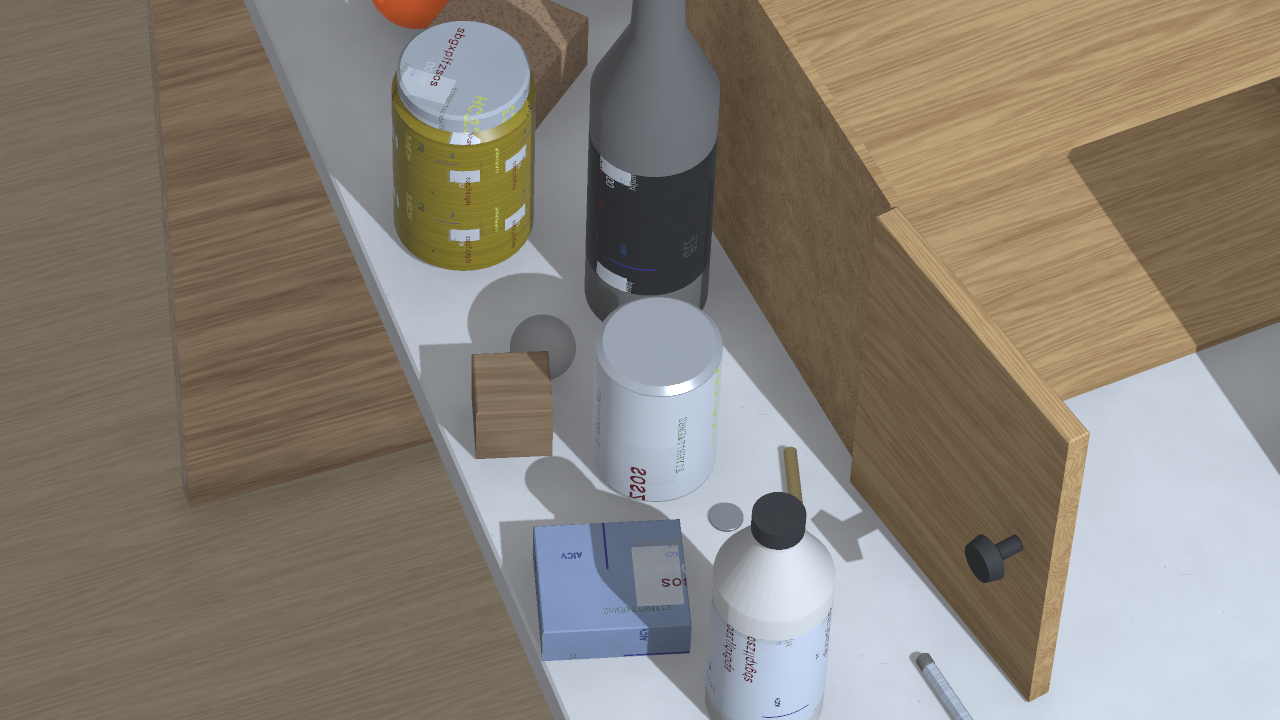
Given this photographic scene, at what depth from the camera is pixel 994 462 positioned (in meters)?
2.774

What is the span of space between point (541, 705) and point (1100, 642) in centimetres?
103.3

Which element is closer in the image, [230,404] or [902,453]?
[902,453]

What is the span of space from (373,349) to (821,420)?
96.4cm

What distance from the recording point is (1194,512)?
9.724 feet

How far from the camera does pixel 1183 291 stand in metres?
3.060

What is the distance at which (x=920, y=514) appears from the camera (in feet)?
9.499

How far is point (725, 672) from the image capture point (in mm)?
2811

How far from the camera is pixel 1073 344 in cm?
303.2

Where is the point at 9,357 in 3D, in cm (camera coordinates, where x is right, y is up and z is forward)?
(-51.4, 0.2, 407.0)

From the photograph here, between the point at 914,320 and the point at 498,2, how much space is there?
47.3 cm

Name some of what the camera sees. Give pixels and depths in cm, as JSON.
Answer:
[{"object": "block", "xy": [512, 405], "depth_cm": 294.2}, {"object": "coin", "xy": [726, 517], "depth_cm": 295.0}]

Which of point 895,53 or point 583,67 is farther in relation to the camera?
point 583,67

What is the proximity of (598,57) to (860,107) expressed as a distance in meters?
0.386

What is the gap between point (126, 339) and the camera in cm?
408.5

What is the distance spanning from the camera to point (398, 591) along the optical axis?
3.936 meters

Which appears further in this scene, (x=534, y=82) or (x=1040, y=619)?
(x=534, y=82)

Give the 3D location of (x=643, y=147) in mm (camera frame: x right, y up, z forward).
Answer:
(2, 123, 2898)
